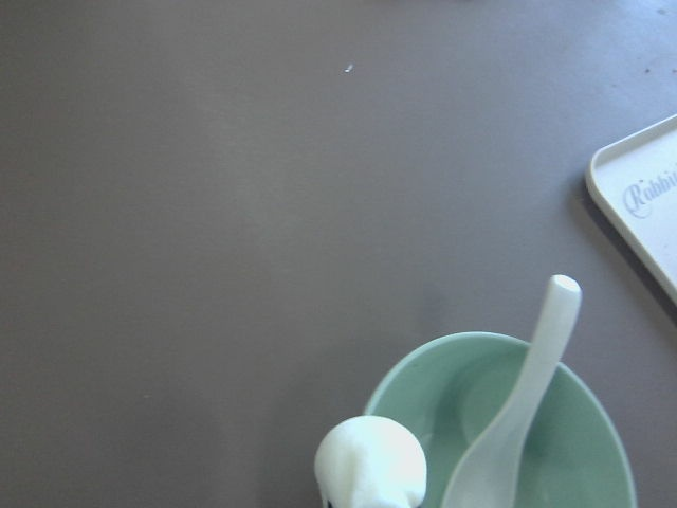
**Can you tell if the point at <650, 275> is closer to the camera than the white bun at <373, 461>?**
No.

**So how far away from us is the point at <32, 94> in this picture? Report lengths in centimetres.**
The camera sees the point at <32, 94> at a depth of 31 centimetres.

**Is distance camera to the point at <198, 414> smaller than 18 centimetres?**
No.

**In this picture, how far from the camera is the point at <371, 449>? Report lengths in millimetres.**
The camera sees the point at <371, 449> at a depth of 175 millimetres.

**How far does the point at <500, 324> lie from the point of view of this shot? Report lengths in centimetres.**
The range from the camera to the point at <500, 324> is 31 centimetres.

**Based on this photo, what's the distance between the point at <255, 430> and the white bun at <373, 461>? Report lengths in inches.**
The Euclidean distance from the point at <255, 430> to the white bun at <373, 461> measures 4 inches.

